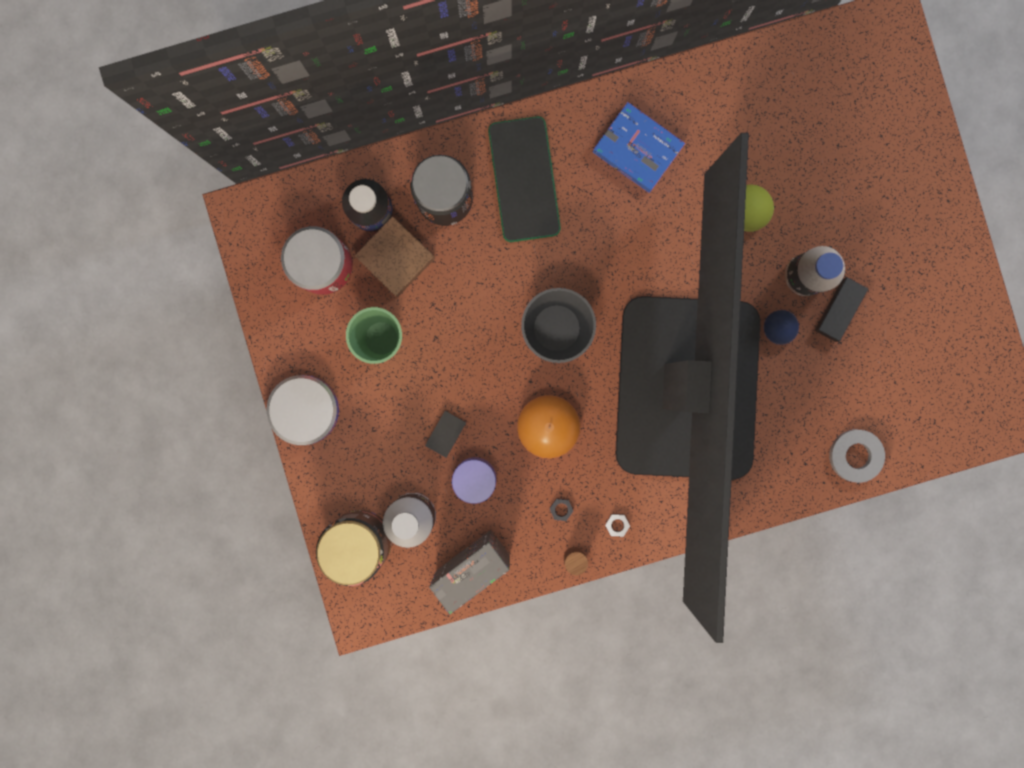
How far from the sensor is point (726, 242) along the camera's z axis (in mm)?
1678

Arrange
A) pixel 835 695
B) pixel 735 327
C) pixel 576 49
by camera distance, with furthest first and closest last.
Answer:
pixel 835 695
pixel 576 49
pixel 735 327

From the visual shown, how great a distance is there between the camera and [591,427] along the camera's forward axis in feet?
6.623

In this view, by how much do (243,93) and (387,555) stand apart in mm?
568

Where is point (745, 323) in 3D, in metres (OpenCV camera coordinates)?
(0.286, -0.074, 2.009)

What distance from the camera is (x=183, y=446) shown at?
2788 mm

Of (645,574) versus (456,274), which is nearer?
(456,274)

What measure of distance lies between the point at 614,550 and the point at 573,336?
0.268 meters

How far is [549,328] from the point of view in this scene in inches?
79.33

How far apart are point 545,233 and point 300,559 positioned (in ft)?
3.275

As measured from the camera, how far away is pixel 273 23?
165.7cm

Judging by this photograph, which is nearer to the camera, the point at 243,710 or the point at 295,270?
the point at 295,270

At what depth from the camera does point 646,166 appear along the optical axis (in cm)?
199.2

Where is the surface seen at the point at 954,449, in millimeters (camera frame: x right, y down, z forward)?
(545, 81, 2019)

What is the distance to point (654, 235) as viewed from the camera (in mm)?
2019

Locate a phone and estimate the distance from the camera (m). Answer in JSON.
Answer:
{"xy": [524, 179], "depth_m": 2.011}

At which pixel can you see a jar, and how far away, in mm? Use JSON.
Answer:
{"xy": [442, 189], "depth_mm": 1869}

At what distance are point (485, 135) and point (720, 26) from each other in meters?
0.502

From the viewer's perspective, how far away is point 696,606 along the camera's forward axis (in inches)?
69.94
